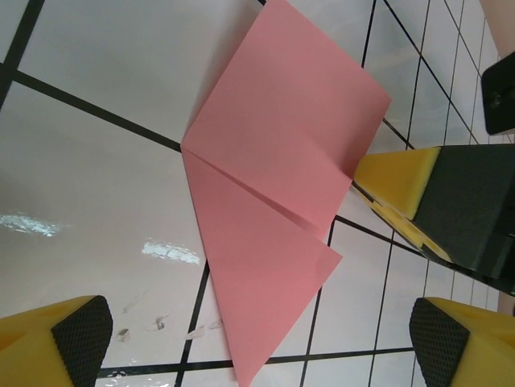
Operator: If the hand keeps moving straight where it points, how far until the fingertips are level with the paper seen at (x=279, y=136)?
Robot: 9.9 centimetres.
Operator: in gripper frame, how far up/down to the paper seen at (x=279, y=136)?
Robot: Up by 2.4 centimetres.
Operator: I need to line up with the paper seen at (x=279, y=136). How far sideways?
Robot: Right by 1.1 centimetres.
